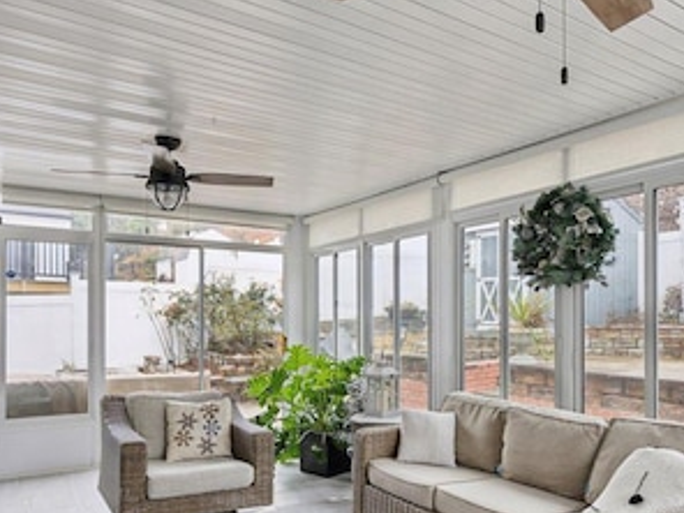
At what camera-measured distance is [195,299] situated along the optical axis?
6334mm

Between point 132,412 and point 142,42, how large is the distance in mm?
2354

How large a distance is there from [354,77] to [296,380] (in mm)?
2960

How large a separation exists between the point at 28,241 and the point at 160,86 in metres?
3.09

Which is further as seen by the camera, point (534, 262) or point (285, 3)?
point (534, 262)

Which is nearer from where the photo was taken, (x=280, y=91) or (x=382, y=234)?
(x=280, y=91)

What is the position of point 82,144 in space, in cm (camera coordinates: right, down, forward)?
(-172, -71, 427)

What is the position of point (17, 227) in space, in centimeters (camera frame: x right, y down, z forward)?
(-283, -21, 556)

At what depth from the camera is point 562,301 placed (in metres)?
3.90

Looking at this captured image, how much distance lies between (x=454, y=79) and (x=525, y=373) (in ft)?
6.88

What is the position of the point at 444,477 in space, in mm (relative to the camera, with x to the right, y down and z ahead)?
(614, 1319, 3454)

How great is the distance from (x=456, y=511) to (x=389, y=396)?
2080 mm

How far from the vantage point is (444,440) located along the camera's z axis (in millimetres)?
3799

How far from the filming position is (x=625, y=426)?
3033 mm

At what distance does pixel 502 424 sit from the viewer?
3.69 metres

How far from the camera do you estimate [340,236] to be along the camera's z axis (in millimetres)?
6358

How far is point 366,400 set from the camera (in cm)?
526

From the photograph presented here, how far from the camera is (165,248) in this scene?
245 inches

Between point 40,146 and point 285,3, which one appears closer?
point 285,3

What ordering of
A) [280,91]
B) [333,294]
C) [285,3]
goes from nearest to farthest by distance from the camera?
[285,3]
[280,91]
[333,294]

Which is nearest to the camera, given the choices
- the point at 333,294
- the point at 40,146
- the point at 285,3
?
the point at 285,3

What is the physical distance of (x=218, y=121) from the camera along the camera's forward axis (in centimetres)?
383

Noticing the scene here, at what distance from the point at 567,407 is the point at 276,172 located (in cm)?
290
